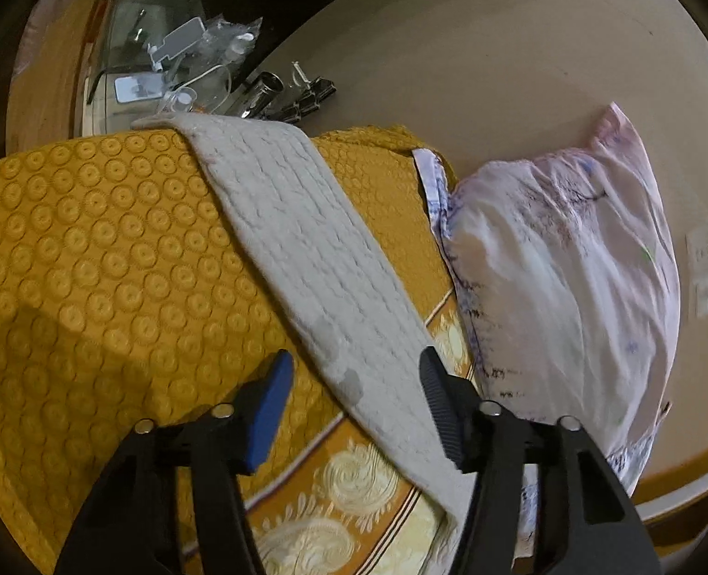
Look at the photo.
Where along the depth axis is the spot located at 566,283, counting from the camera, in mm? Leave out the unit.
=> 244
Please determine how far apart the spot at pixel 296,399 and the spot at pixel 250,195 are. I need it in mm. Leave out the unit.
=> 94
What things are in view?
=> A yellow patterned cover, a long pale textured cloth, a whitish pillow with dark markings, a wall, some small items in clear plastic, and the gripper's fingers.
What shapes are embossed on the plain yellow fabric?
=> Circles
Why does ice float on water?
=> Ice floats because it is less dense than liquid water.
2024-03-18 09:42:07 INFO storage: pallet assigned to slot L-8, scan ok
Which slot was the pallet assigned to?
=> Slot L-8
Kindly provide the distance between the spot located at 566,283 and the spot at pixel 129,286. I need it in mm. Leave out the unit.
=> 348
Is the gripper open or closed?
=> The gripper is open.
